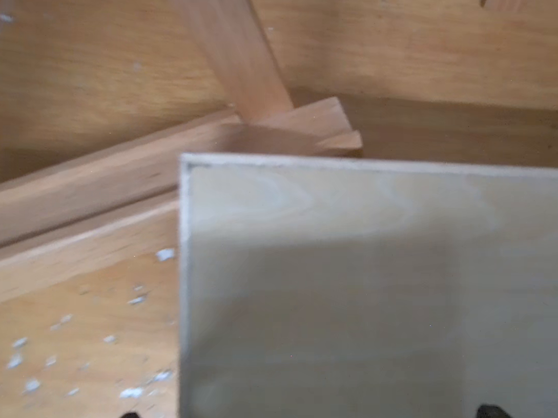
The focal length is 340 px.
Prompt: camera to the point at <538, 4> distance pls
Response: 0.175 m

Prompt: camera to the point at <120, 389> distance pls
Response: 0.161 m

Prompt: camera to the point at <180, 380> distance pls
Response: 0.102 m

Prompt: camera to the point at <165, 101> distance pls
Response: 0.180 m

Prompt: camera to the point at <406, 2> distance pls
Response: 0.179 m

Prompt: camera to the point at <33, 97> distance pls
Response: 0.185 m

